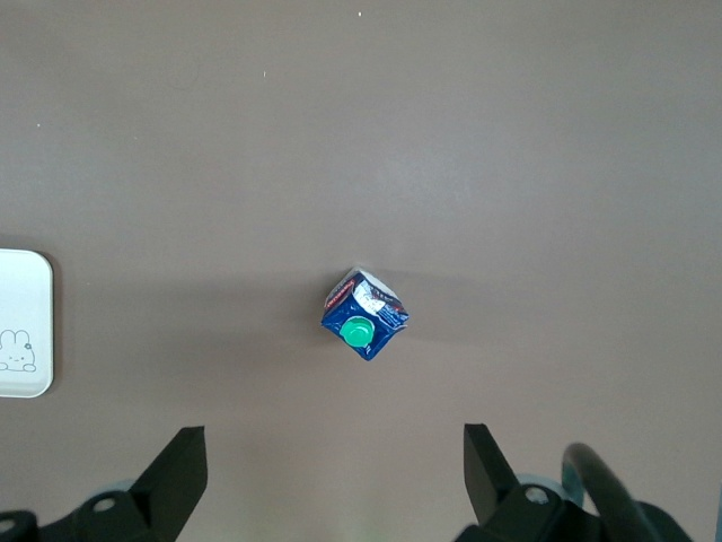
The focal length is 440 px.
What's the depth to point (251, 473)? (in cm) Digits only.

67.3

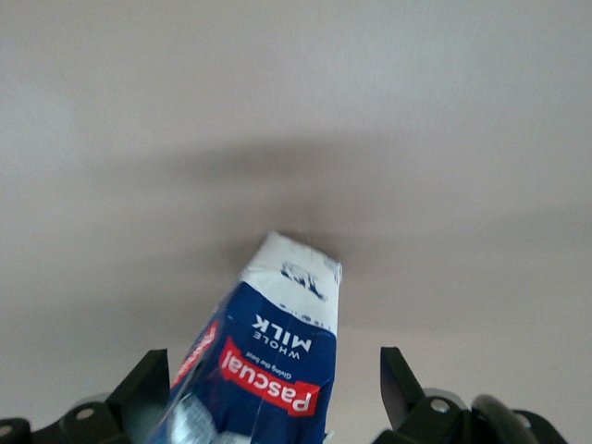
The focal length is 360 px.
What's the depth to point (418, 89)? (in cm) Digits only.

27.5

